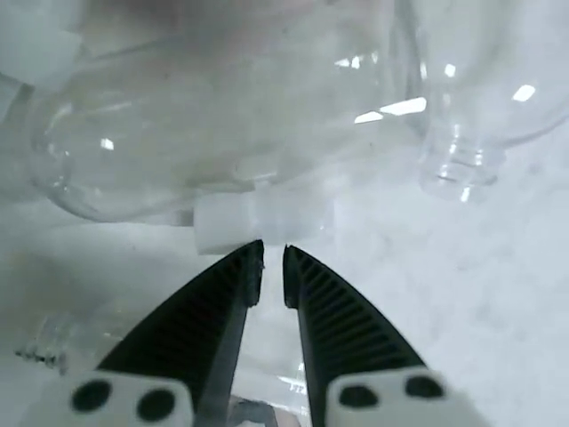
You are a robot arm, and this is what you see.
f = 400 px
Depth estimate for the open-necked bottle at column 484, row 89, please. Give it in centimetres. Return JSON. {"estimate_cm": 12.6}
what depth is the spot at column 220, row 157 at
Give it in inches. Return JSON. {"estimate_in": 5.4}
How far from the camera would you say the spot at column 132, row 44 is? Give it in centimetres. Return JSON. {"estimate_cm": 12.5}
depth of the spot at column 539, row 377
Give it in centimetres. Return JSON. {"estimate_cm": 16.8}
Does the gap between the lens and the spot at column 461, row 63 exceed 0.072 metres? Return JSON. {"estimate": true}
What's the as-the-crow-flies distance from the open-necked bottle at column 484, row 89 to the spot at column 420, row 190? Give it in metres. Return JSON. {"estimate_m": 0.037}
